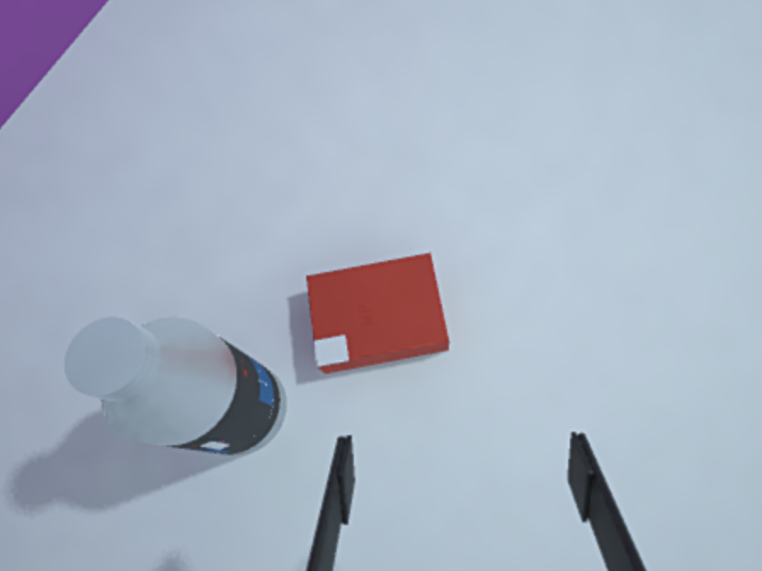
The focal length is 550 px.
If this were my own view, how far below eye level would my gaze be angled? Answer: 69°.
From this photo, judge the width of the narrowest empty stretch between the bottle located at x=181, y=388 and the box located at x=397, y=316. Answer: 2.7 cm.
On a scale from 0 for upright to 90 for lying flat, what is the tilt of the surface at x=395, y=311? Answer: 90°.
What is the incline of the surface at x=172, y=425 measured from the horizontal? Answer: 63°.
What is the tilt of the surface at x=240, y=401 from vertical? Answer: 0°.
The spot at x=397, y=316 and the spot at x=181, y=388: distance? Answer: 13.8 cm.
